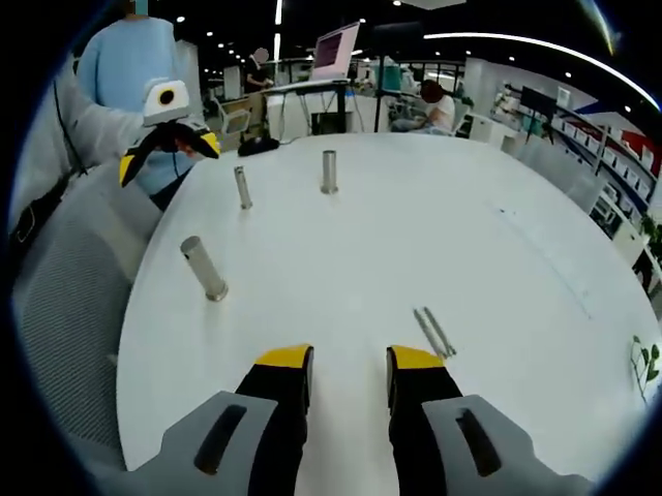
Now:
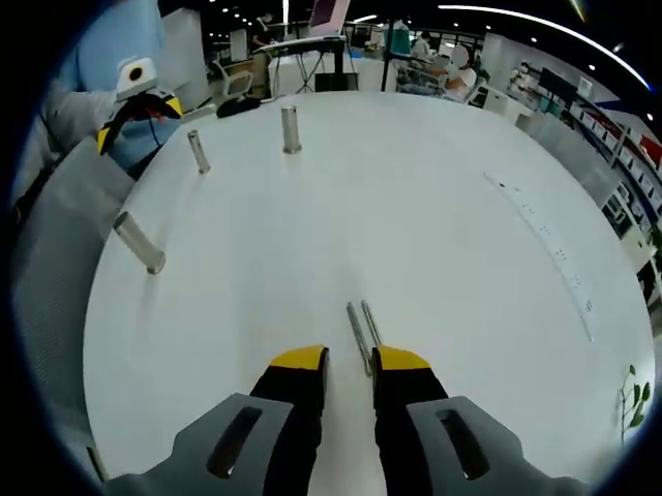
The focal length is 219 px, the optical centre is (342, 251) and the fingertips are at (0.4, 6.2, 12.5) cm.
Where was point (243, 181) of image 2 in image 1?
[293, 217]
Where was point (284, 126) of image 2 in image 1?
[325, 168]
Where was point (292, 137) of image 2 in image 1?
[330, 179]
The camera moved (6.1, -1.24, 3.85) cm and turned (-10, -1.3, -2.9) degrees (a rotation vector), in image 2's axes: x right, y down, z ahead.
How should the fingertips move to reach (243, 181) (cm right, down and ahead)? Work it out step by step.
In image 1: (293, 217)
Lens distortion: too large to triangulate
Depth by eye ≈ 22.9 cm
Right of the camera ≈ -11.7 cm
Down from the camera ≈ -8.2 cm
From the fingertips = (right, down, depth) − fingertips = (-11.7, -8.2, 22.9) − (0.4, 6.2, 12.5) = (-12.1, -14.4, 10.4) cm
Would closing now pinch that exact spot? no
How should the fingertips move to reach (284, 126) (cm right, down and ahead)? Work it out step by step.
In image 1: (325, 168)
Lens distortion: too large to triangulate
Depth by eye ≈ 23.6 cm
Right of the camera ≈ -7.3 cm
Down from the camera ≈ -15.7 cm
From the fingertips = (right, down, depth) − fingertips = (-7.3, -15.7, 23.6) − (0.4, 6.2, 12.5) = (-7.7, -21.9, 11.1) cm
Would closing now pinch that exact spot? no
